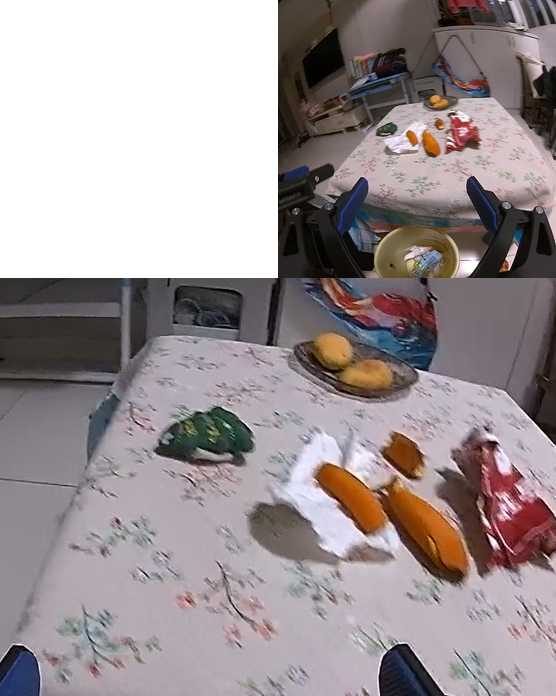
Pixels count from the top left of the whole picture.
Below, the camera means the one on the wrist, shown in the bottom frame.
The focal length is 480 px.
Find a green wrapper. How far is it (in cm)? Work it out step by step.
Pixel: (206, 434)
Endpoints: (162, 435), (251, 432)
Size in pixels = sqrt((251 - 162)^2 + (435 - 432)^2) = 89 px
Real size ≈ 6.9 cm
Depth = focal length * real size / size in pixels = 480 * 6.9 / 89 = 37.2 cm
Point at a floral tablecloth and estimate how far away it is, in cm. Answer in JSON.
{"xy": [210, 640], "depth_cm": 23.1}
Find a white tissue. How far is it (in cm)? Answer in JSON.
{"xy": [327, 506], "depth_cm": 32.4}
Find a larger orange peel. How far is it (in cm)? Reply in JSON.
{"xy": [432, 535], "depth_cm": 28.9}
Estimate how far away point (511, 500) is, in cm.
33.1
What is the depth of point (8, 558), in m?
0.870
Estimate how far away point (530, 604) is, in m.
0.263
